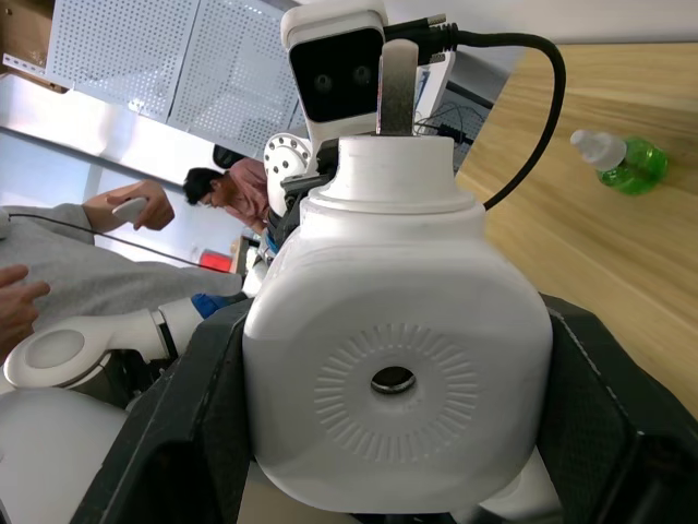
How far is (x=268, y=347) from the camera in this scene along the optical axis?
0.238 ft

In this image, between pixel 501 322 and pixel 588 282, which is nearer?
pixel 501 322

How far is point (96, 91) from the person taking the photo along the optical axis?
4.065 ft

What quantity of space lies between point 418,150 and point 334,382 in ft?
0.140

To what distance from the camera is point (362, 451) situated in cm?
8.1

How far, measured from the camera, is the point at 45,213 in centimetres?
85.2

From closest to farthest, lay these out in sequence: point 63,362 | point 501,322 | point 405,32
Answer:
point 501,322
point 405,32
point 63,362

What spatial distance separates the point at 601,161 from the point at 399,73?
0.329m

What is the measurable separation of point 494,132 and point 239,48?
3.004 ft

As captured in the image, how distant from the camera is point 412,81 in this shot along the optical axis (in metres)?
0.082

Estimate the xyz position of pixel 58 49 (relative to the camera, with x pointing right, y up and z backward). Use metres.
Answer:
(-0.810, 0.581, -1.166)

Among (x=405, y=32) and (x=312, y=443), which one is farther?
(x=405, y=32)

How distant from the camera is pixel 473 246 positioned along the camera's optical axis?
0.074 m

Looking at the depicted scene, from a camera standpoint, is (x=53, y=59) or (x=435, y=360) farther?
(x=53, y=59)

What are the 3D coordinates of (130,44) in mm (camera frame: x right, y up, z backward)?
(-624, 609, -1193)

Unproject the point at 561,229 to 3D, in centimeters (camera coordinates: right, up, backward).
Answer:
(22.9, 3.2, -46.2)

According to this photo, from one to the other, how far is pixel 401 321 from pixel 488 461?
3.4 centimetres

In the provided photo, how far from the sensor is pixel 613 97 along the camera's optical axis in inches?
17.58

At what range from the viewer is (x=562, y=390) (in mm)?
74

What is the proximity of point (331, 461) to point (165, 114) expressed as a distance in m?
1.438

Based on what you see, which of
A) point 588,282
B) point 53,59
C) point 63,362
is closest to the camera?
point 63,362

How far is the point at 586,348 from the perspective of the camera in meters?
0.069
